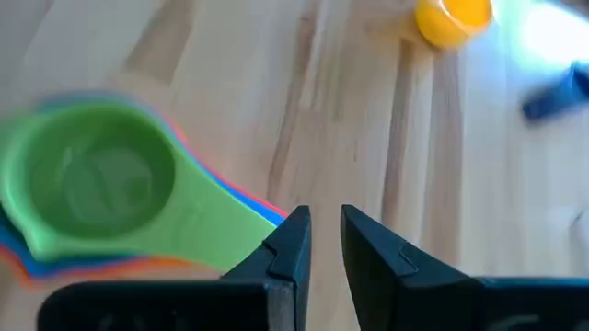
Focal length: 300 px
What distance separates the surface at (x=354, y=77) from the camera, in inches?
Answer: 10.6
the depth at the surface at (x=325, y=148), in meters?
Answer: 0.242
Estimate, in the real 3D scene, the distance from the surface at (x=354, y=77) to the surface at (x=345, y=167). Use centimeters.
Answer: 8.5
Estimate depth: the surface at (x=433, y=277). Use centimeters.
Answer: 5.8
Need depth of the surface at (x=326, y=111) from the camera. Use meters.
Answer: 0.250
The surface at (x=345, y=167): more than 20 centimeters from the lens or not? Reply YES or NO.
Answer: YES
